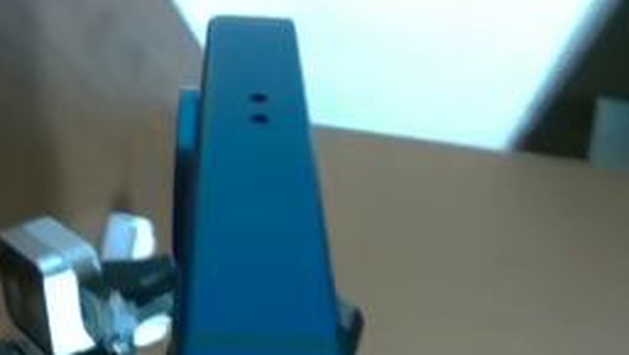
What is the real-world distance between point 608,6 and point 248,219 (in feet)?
2.069

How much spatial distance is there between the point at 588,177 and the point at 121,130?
24.40 inches

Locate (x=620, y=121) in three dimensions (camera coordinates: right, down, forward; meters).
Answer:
(1.206, -0.219, 3.343)

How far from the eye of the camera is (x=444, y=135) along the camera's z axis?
1051 millimetres

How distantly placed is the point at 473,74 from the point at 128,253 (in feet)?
1.309

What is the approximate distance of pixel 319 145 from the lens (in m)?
1.094

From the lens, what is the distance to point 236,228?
0.089 meters

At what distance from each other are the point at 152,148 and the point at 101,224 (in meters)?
0.129

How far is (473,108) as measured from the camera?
37.03 inches

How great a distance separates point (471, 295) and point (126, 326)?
2.555 ft

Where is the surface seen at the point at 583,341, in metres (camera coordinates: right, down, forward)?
(0.323, 0.200, 0.997)

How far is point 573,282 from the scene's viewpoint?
1011 mm

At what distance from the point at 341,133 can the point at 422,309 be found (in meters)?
0.258

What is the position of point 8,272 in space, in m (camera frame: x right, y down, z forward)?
(-0.116, 0.036, 0.289)

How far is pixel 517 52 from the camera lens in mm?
768

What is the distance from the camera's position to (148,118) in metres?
0.749

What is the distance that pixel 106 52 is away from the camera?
0.621 m

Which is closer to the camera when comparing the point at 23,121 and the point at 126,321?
the point at 126,321

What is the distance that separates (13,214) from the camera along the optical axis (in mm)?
504
